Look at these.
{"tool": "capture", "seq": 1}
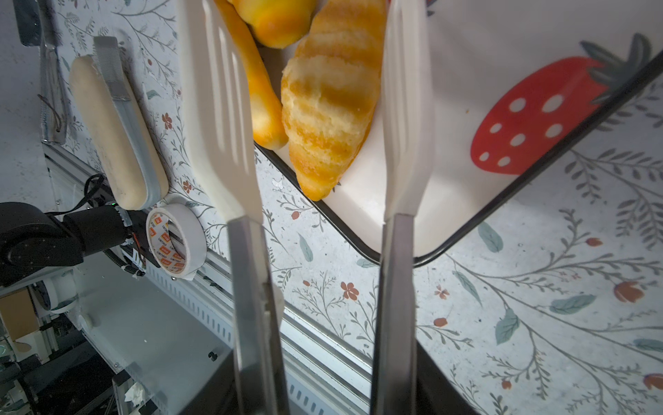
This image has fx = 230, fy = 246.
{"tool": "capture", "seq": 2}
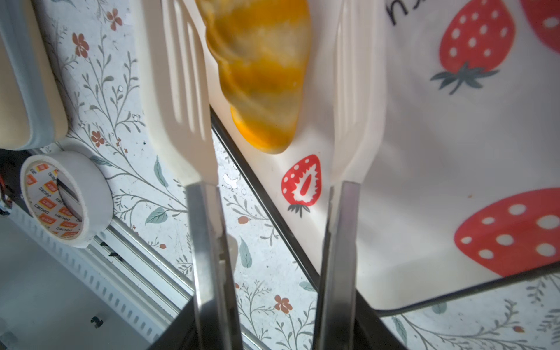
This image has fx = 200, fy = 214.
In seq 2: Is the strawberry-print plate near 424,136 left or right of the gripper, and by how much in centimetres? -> 9.2 cm to the right
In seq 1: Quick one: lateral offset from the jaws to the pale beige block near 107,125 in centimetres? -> 25.7 cm to the left
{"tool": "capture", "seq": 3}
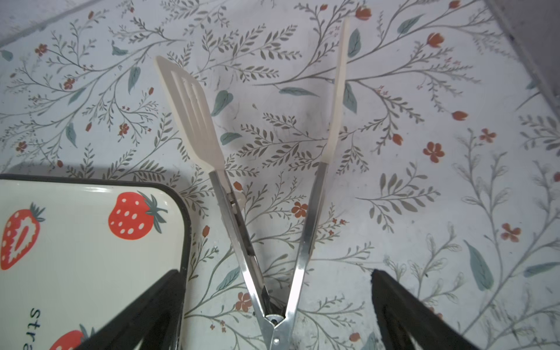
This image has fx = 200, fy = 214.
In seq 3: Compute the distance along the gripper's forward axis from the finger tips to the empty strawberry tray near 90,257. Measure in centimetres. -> 7.9 cm
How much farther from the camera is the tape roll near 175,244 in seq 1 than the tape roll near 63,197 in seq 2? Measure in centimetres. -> 11.0 cm
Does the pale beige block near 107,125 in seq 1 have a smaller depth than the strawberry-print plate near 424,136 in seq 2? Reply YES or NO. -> NO
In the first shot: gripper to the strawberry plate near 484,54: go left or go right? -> Right
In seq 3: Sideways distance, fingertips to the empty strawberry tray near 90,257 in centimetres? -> 18.7 cm to the left
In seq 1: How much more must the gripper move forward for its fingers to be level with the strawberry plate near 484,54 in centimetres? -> 9.6 cm
